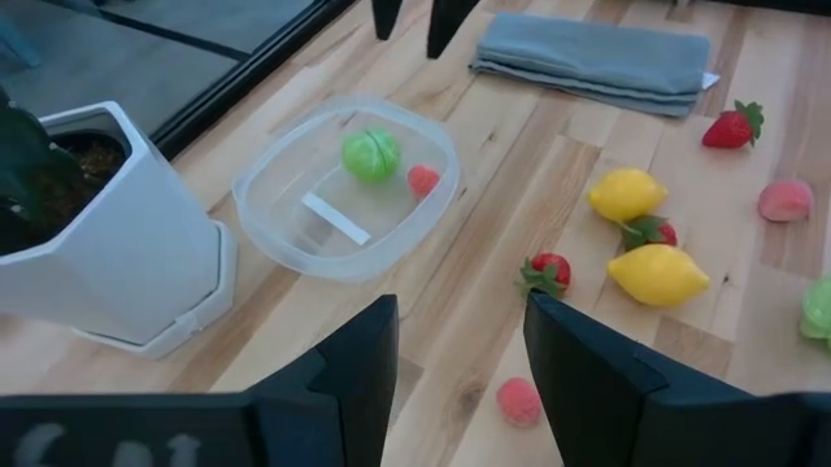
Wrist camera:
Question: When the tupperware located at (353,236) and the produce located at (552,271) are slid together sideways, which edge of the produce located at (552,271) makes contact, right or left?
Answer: left

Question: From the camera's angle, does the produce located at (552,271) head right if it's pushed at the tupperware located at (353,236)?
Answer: no

